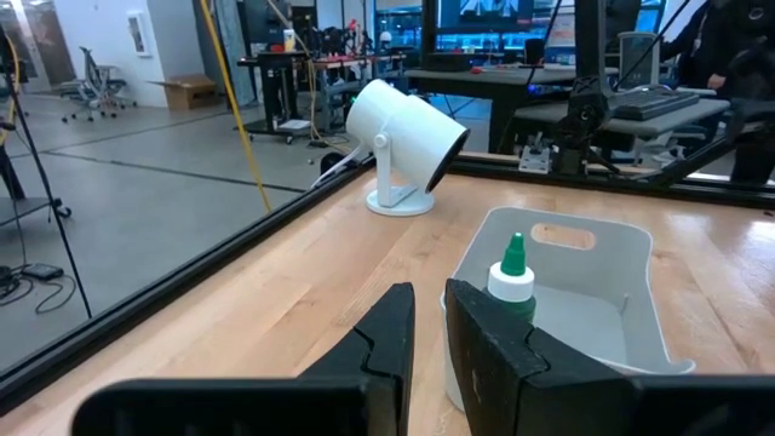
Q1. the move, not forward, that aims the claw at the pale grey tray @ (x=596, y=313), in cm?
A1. 18.0cm right, then 14.8cm down.

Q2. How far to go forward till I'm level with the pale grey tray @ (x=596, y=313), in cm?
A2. Around 21.6cm.

